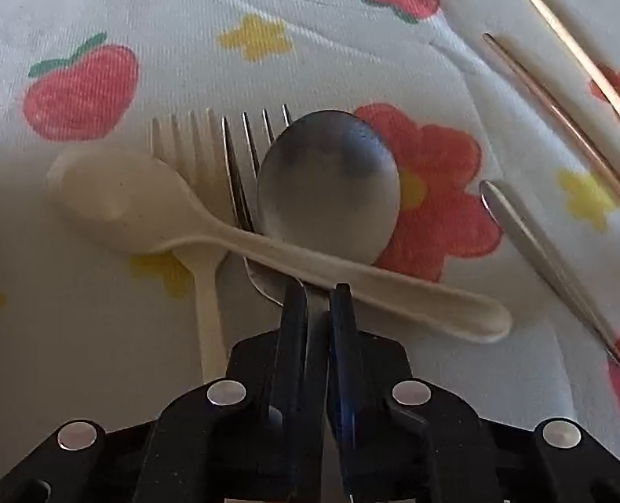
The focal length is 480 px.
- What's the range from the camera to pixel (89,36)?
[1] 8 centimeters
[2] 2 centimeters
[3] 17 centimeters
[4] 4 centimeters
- 3
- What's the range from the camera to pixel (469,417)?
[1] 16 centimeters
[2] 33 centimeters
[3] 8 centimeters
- 3
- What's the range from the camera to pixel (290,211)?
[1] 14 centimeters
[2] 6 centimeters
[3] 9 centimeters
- 1
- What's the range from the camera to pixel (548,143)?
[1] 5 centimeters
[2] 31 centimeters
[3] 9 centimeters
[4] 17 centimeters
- 4
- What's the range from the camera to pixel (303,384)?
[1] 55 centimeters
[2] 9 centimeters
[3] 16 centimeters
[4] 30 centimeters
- 2
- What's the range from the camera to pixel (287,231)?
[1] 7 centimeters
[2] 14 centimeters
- 2
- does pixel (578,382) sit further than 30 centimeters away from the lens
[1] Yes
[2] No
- 2
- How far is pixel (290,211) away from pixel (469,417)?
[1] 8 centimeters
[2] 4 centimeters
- 1
